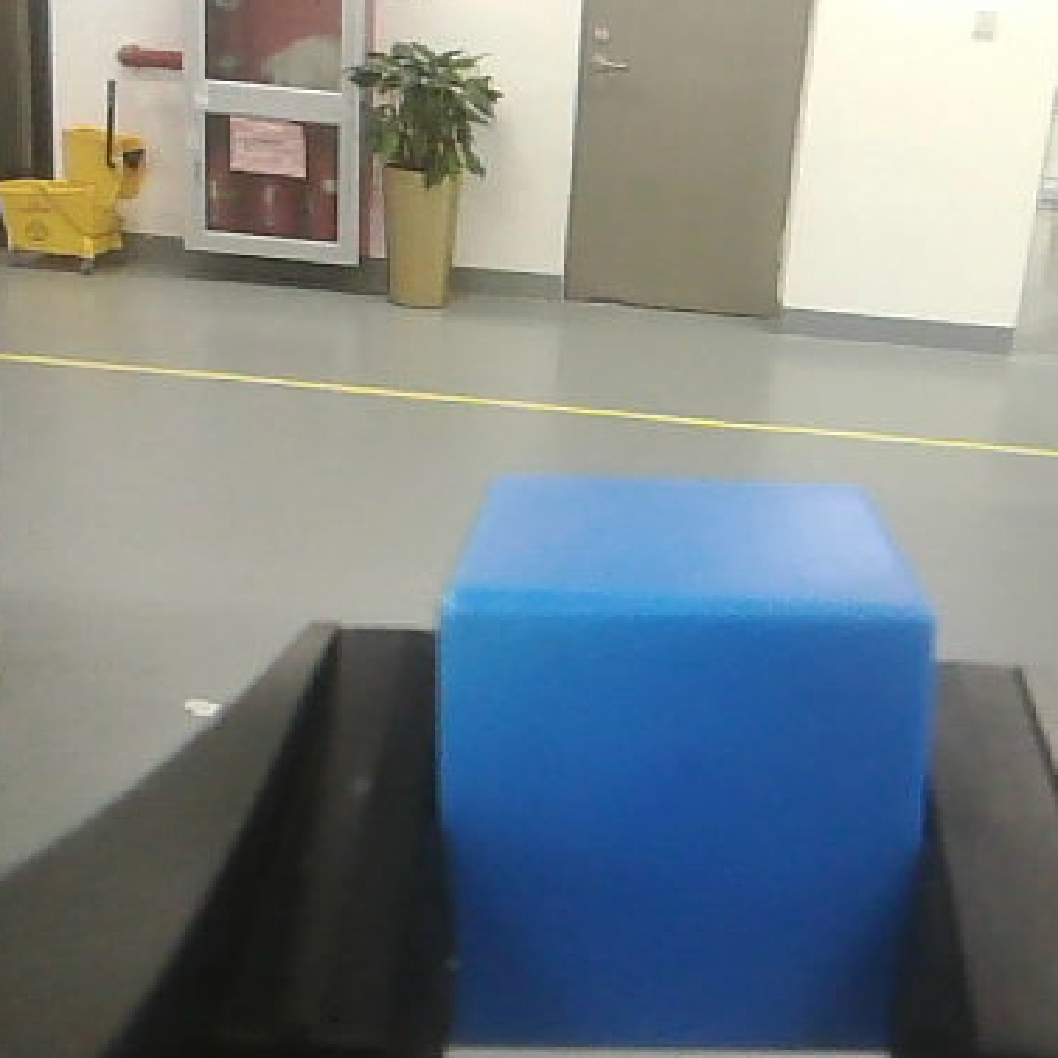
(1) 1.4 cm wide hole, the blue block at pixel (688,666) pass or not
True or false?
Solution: false
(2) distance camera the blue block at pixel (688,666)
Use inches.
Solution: approximately 3.5 in
